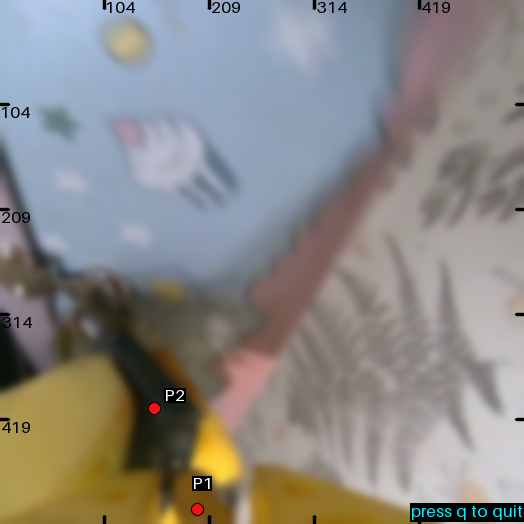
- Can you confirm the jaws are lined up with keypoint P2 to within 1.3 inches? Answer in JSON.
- {"result": true}
